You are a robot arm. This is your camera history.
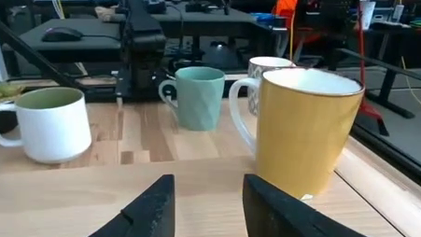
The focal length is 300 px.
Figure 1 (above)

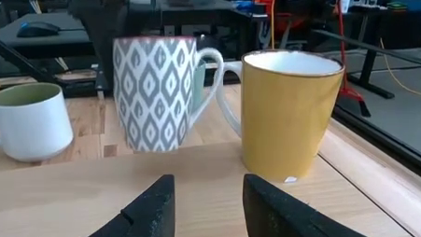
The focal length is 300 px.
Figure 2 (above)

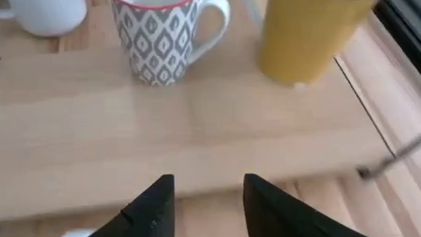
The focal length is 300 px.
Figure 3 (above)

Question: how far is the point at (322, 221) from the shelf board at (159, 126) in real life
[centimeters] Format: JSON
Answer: {"result_cm": 24.7}

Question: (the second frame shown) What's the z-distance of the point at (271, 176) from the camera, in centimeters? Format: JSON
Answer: {"result_cm": 32.0}

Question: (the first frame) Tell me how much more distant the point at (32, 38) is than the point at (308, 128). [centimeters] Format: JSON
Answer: {"result_cm": 68.0}

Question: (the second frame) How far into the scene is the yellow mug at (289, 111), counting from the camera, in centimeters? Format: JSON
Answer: {"result_cm": 27.5}

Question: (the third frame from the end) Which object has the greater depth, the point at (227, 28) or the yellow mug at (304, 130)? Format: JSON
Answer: {"result": "point at (227, 28)"}

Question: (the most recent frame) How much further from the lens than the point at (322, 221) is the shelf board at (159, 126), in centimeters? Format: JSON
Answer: {"result_cm": 23.4}

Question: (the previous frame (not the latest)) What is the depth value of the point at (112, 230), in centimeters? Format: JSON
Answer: {"result_cm": 6.3}

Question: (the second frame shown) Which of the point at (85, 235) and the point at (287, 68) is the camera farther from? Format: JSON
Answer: {"result": "point at (287, 68)"}

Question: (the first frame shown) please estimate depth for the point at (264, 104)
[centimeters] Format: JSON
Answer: {"result_cm": 30.3}

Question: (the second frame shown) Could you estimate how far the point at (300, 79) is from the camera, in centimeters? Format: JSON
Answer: {"result_cm": 25.8}

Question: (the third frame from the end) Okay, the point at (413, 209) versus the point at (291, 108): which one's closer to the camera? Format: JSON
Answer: {"result": "point at (291, 108)"}

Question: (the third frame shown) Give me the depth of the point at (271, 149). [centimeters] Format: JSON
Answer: {"result_cm": 30.1}

